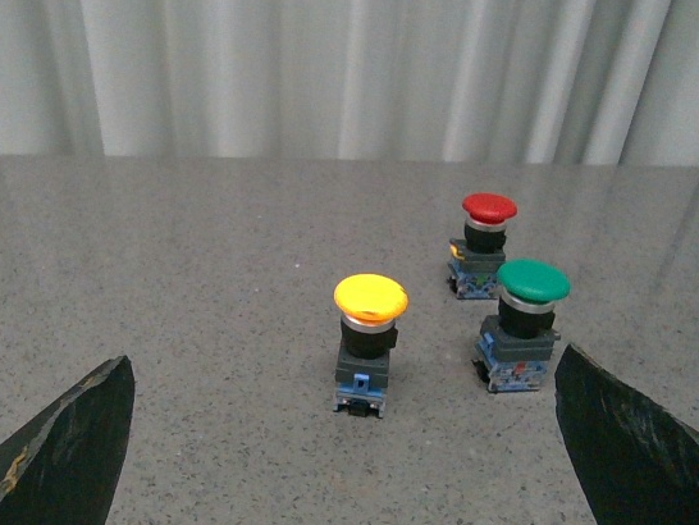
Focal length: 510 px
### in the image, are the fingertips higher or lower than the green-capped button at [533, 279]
lower

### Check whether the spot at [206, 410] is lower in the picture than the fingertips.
yes

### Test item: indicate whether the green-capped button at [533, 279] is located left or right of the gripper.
right

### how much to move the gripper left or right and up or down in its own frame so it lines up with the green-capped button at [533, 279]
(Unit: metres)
right 0.124, then down 0.081

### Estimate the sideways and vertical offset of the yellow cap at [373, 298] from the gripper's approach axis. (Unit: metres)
right 0.034, then down 0.083

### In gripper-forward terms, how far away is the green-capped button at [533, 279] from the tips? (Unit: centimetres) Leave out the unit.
15.7

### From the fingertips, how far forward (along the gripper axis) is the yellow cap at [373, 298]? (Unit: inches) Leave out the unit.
5.5

